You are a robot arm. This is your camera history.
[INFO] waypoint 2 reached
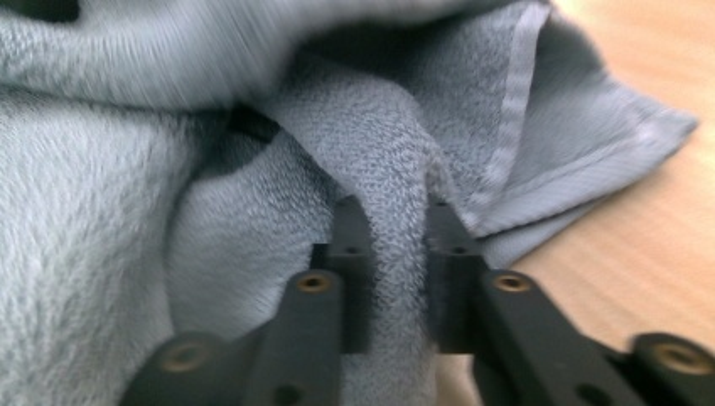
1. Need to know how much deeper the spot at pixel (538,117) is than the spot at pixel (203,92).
The spot at pixel (538,117) sits deeper in the scene than the spot at pixel (203,92), by 53 mm.
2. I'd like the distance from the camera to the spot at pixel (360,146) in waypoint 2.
The distance from the camera to the spot at pixel (360,146) in waypoint 2 comes out to 95 mm.
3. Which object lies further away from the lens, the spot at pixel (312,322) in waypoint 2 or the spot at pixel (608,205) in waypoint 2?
Looking at the spot at pixel (312,322) in waypoint 2 and the spot at pixel (608,205) in waypoint 2, the one further back is the spot at pixel (608,205) in waypoint 2.
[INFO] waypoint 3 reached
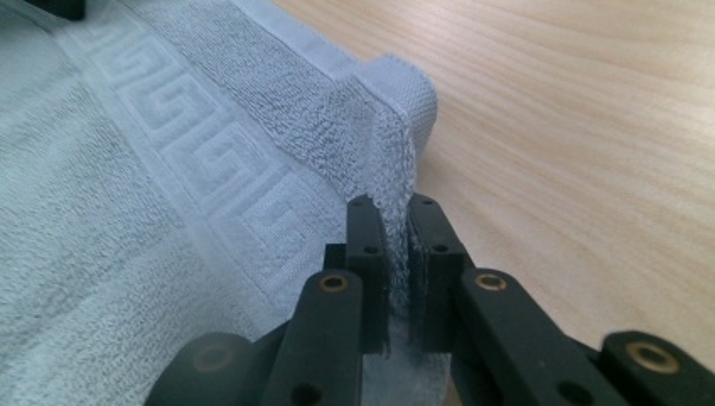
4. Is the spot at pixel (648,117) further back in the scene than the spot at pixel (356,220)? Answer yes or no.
Yes.
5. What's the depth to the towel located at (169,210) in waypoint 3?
Measured from the camera, the towel located at (169,210) in waypoint 3 is 141 mm away.
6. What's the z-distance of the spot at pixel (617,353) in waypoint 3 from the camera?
Measured from the camera, the spot at pixel (617,353) in waypoint 3 is 54 mm away.
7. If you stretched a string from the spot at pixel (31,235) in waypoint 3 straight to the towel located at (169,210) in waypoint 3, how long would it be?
From the spot at pixel (31,235) in waypoint 3 to the towel located at (169,210) in waypoint 3 it is 57 mm.
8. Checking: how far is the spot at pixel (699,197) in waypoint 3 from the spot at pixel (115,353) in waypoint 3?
Measured in 3D, the distance from the spot at pixel (699,197) in waypoint 3 to the spot at pixel (115,353) in waypoint 3 is 185 mm.
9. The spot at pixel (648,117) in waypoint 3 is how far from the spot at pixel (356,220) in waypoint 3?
Measured in 3D, the distance from the spot at pixel (356,220) in waypoint 3 to the spot at pixel (648,117) in waypoint 3 is 123 mm.
